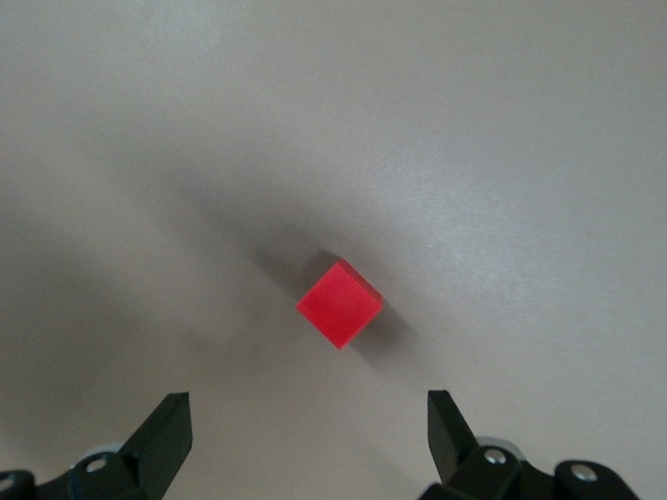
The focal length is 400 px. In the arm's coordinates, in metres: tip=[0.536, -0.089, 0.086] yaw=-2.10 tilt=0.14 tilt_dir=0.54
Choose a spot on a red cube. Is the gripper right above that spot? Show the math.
Red cube: at (341, 304)
Going straight down, the gripper lands at: (337, 335)
Error right in the picture ~ 0.007 m
Error up in the picture ~ 0.026 m
Picture right, in the arm's axes = (cos(yaw), sin(yaw)) = (cos(-2.10), sin(-2.10)) = (-0.505, -0.863)
Picture up, in the arm's axes = (-sin(yaw), cos(yaw)) = (0.863, -0.505)
Move = error right * picture right + error up * picture up = 0.007 * (-0.505, -0.863) + 0.026 * (0.863, -0.505) = (0.019, -0.019) m
Goal = tip + move = (0.536, -0.089) + (0.019, -0.019) = (0.555, -0.108) m
Distance to move = sqrt(0.019**2 + (-0.019)**2) = 0.027 m
Lined up (within 0.02 m)? 0.027 >= 0.02, so no
